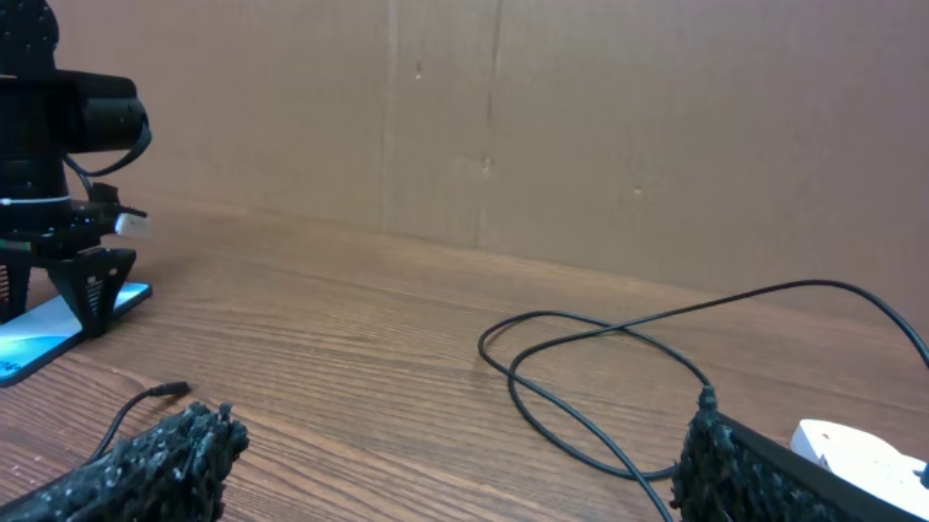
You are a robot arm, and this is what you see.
Operator: Alignment to the white plug at column 836, row 447, two components please: lateral and vertical.
Robot: Shift 10.2 inches to the right and 7.1 inches down.
Operator: Distance from the jaw tips to the white plug at column 836, row 447 along the approach axis?
Robot: It's 6.6 inches.
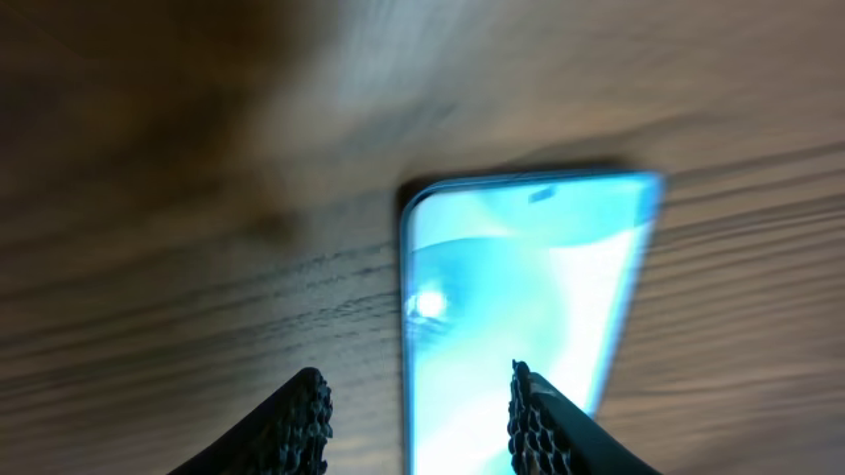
Operator: Alignment to the phone at column 523, row 243, two components please: lateral and vertical.
Robot: Shift 1.1 inches to the right and 0.7 inches up.
Operator: Distance from the jaw tips to the phone at column 523, row 243 along the approach axis?
Robot: It's 1.4 inches.
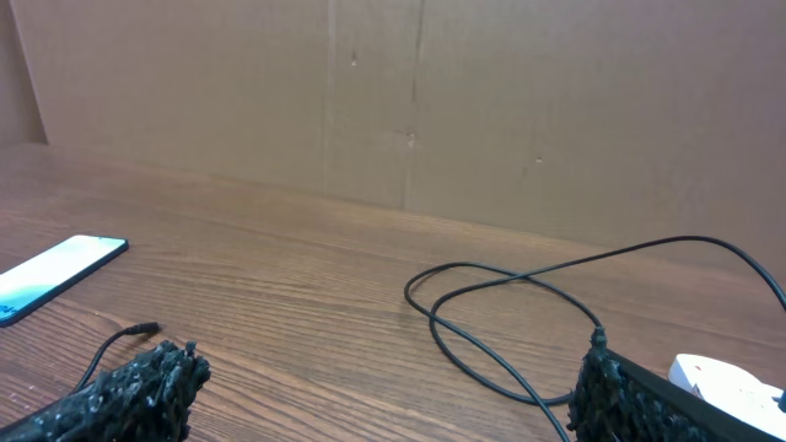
Operator: Alignment to the white plug at column 741, row 397, two components please: lateral and vertical.
Robot: Shift 9.4 inches to the right and 5.9 inches down.
Operator: Distance from the jaw tips to the white plug at column 741, row 397 along the approach axis?
Robot: It's 4.9 inches.
